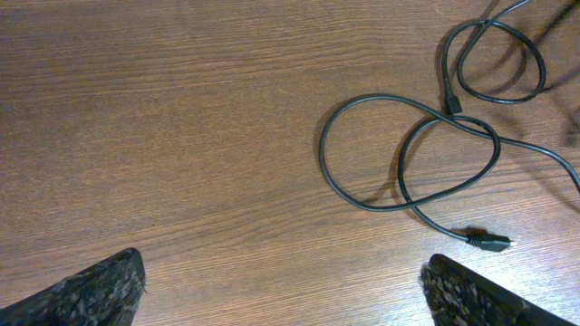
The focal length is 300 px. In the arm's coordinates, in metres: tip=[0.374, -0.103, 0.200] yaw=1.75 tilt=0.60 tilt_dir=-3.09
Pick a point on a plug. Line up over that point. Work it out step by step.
Plug: pixel (492, 243)
Where the gripper would land: (270, 223)
Gap right in the image ≈ 0.244 m
Gap up in the image ≈ -0.019 m
Image right, in the arm's axes = (cos(yaw), sin(yaw)) = (cos(1.75), sin(1.75)) = (-0.178, 0.984)
Image up, in the arm's axes = (-sin(yaw), cos(yaw)) = (-0.984, -0.178)
Move = gap right × image right + gap up × image up = 0.244 × (-0.178, 0.984) + (-0.019) × (-0.984, -0.178) = (-0.025, 0.243) m
New position = tip + move = (0.374, -0.103) + (-0.025, 0.243) = (0.349, 0.140) m
Length of the move = √((-0.025)² + 0.243²) = 0.244 m
Lined up to begin with (within 0.02 m)? 0.244 ≥ 0.02, so no
